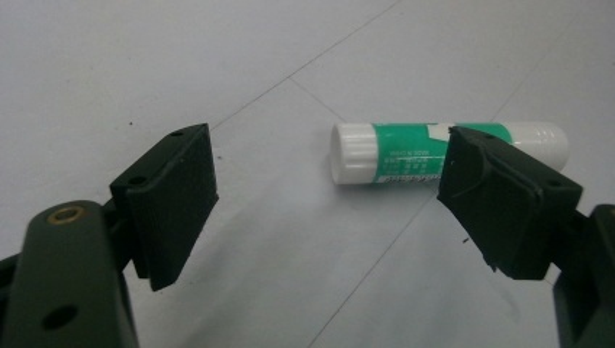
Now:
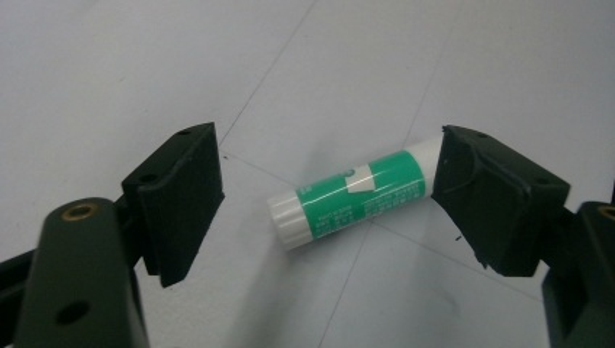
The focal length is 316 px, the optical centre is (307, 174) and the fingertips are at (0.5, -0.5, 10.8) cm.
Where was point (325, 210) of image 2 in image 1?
[400, 147]
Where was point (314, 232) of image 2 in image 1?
[379, 168]
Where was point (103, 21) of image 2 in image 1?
out of view
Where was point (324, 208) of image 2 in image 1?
[400, 143]
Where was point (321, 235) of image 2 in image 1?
[383, 177]
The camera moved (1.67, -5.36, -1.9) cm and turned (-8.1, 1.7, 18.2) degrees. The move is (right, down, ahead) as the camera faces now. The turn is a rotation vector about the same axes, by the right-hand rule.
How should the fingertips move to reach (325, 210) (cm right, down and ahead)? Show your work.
Match in image 1: (400, 147)
Lens distortion: small
With the camera's turn undone = (400, 147) rotated by (8.1, -1.7, -18.2) degrees = (372, 75)
Disparity in y = 75 - 210 = -135 px
Pixels from centre = 75 - 174 = -99 px
Depth = (focal length * move down - pixels from centre * move ahead) / disparity = (316 * (-5.36) - (-99) * (-1.9)) / (-135) = (-1693.76 - 188.1) / (-135) = -1881.86 / (-135) = 13.9 cm
Right of the camera = (x - centre x) * depth / focal length = (325 - 307) * 13.9 / 316 = 0.8 cm
Down from the camera = (y - centre y) * depth / focal length = (210 - 174) * 13.9 / 316 = 1.6 cm
Offset = (right, down, depth) - fingertips = (0.8, 1.6, 13.9) - (0.5, -0.5, 10.8) = (0.3, 2.1, 3.1) cm
Between the fingers? no
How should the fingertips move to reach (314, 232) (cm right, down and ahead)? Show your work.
Match in image 1: (379, 168)
Lens distortion: small
With the camera's turn undone = (379, 168) rotated by (8.1, -1.7, -18.2) degrees = (358, 103)
Disparity in y = 103 - 232 = -129 px
Pixels from centre = 103 - 174 = -71 px
Depth = (focal length * move down - pixels from centre * move ahead) / disparity = (316 * (-5.36) - (-71) * (-1.9)) / (-129) = (-1693.76 - 134.9) / (-129) = -1828.66 / (-129) = 14.2 cm
Right of the camera = (x - centre x) * depth / focal length = (314 - 307) * 14.2 / 316 = 0.3 cm
Down from the camera = (y - centre y) * depth / focal length = (232 - 174) * 14.2 / 316 = 2.6 cm
Offset = (right, down, depth) - fingertips = (0.3, 2.6, 14.2) - (0.5, -0.5, 10.8) = (-0.2, 3.1, 3.4) cm
Between the fingers? no
